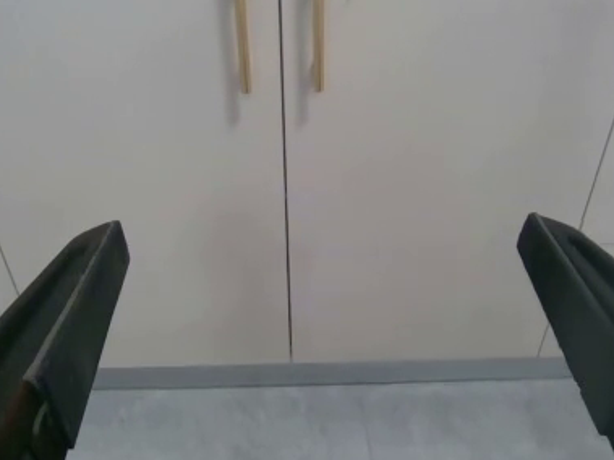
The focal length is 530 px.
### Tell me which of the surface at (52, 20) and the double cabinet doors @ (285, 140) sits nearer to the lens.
The surface at (52, 20).

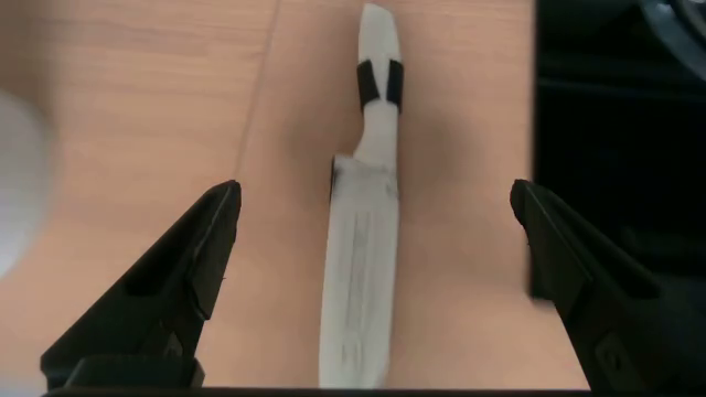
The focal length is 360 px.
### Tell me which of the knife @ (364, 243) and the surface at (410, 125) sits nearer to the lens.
The knife @ (364, 243).

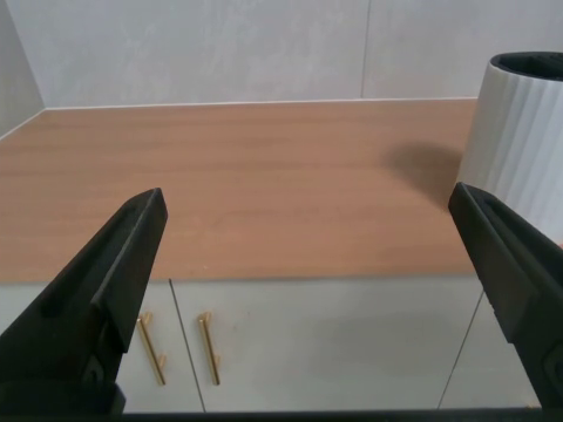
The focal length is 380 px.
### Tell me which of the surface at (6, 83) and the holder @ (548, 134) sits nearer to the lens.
The holder @ (548, 134).

